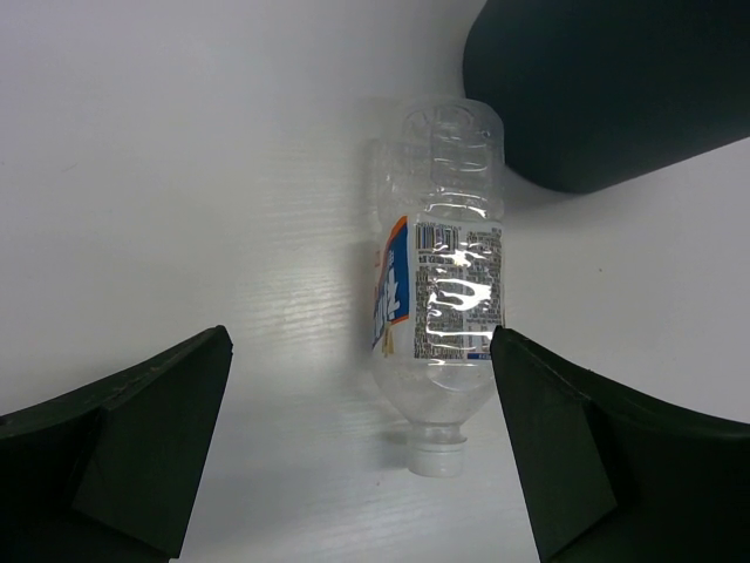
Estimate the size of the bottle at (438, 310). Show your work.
True size ≈ 19.6 cm
Endpoints: (436, 476), (441, 99)
Size in pixels = √((441 - 436)² + (476 - 99)²) = 377 px
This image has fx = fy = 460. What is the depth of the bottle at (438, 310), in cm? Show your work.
Depth = focal length × true size / size in pixels = 460 × 19.6 / 377 = 23.9 cm
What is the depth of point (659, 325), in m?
0.330
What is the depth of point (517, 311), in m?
0.300
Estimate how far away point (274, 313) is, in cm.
25.9
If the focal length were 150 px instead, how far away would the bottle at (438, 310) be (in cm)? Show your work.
Depth = focal length × true size / size in pixels = 150 × 19.6 / 377 = 7.8 cm
